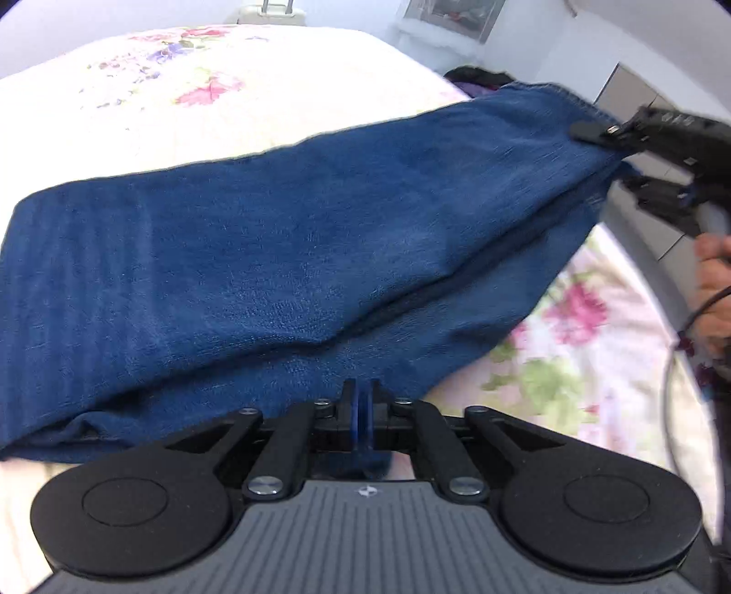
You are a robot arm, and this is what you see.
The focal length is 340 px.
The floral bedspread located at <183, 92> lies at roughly 34.5 cm from the camera.
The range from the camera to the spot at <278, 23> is 129.4 cm.
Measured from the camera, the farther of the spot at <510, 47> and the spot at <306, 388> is the spot at <510, 47>.
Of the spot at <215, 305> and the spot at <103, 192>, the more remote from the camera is the spot at <103, 192>.
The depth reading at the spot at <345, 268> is 21.0 cm.
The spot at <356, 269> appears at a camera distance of 20.9 cm.
